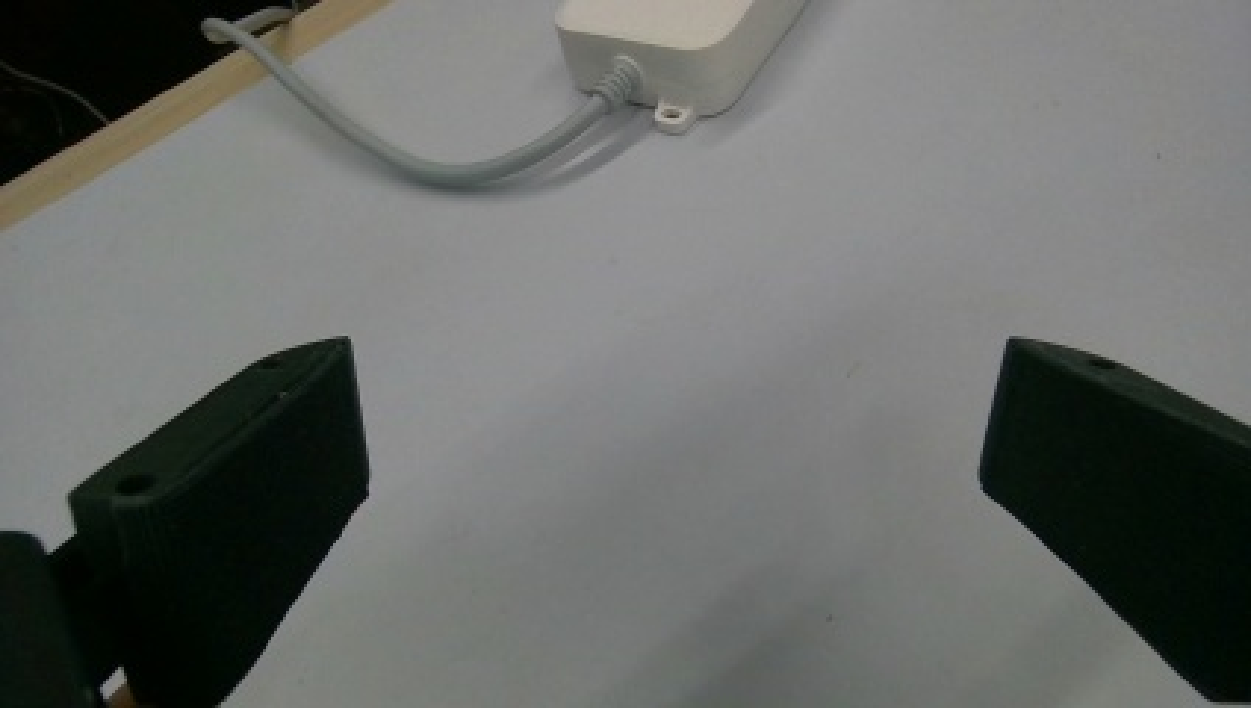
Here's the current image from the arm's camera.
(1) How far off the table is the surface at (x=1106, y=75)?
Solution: roughly 0 centimetres
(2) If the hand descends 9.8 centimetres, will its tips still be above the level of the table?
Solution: no
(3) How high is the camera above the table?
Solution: roughly 15 centimetres
